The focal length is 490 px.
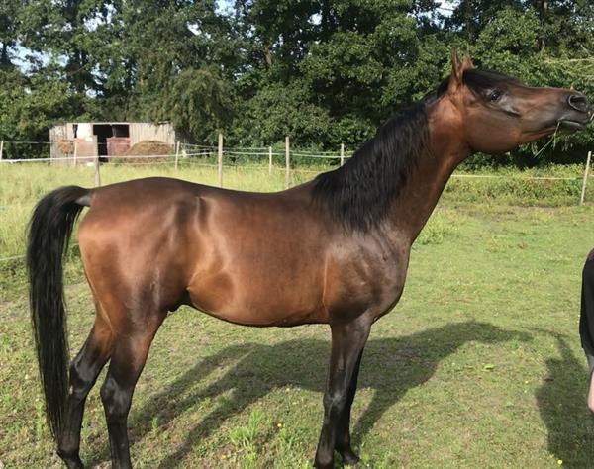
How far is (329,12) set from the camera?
2514 centimetres

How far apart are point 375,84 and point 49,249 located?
913 inches

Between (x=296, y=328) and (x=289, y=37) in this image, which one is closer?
(x=296, y=328)

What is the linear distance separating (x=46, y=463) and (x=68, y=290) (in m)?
3.53

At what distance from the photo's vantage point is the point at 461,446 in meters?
3.10

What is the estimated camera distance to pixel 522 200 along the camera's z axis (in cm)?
1573

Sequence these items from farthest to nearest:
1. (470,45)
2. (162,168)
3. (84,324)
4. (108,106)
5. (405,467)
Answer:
(108,106) → (470,45) → (162,168) → (84,324) → (405,467)

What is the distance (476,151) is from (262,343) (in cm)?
289

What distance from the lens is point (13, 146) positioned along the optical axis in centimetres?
2761

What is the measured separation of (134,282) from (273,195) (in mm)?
897

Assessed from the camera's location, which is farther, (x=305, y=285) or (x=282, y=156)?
(x=282, y=156)

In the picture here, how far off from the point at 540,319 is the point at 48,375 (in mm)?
4903

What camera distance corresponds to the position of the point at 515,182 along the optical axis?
1638 centimetres

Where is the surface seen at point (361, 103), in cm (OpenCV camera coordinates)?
(332, -671, 2503)

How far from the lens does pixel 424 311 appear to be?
5.69 meters

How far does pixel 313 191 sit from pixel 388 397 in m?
1.88

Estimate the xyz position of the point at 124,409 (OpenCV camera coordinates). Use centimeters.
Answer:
(-88, 89, 250)

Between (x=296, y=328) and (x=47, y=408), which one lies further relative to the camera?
(x=296, y=328)

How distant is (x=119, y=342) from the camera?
2.46 meters

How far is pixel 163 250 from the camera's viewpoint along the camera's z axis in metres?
2.44

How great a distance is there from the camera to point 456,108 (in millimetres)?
2541

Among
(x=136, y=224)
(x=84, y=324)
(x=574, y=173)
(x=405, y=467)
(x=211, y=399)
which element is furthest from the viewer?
(x=574, y=173)

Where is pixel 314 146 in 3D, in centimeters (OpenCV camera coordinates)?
(86, -434, 2425)
